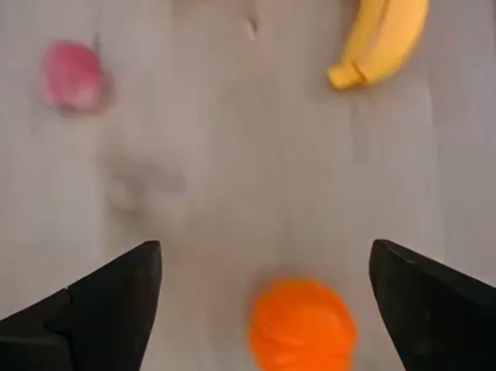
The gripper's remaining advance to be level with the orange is 0.036 m.
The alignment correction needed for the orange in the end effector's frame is 0.025 m right and 0.057 m down.
